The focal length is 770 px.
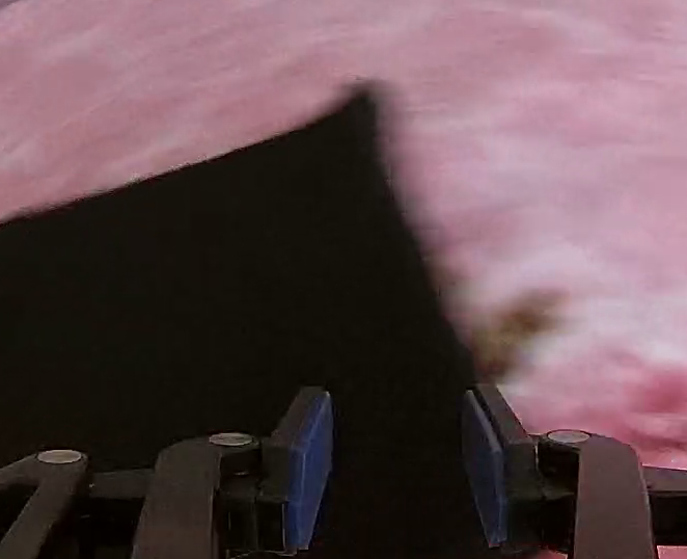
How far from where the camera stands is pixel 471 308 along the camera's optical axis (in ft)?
0.910

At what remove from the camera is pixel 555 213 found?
0.305m

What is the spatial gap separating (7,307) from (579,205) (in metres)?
0.252

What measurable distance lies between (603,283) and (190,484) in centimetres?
21.5

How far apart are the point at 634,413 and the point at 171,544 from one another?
187 mm

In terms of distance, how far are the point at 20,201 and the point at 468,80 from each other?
0.952 ft

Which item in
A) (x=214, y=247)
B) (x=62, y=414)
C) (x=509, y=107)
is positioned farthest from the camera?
(x=509, y=107)

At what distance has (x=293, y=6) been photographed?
58.8 centimetres

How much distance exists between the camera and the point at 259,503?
9.1 cm

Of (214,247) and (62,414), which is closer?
(62,414)

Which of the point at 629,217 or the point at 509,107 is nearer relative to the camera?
the point at 629,217

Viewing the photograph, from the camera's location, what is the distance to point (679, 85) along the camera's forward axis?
0.352 meters

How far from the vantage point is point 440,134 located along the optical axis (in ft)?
1.238

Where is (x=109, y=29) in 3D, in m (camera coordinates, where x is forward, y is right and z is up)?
(0.672, -0.221, 0.229)

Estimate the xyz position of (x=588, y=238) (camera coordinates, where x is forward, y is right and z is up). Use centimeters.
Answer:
(28.7, 9.4, 1.5)

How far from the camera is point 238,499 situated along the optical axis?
0.290 feet

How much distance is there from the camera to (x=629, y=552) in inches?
2.69

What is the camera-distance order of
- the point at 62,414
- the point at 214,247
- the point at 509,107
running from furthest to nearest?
1. the point at 509,107
2. the point at 214,247
3. the point at 62,414

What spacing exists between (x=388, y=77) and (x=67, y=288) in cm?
23.2

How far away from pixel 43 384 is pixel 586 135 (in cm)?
25.9

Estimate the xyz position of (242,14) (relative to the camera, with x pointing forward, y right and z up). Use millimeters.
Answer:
(605, -85, 216)

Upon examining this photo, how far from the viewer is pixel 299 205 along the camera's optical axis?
31.6cm

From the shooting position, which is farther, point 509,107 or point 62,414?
point 509,107
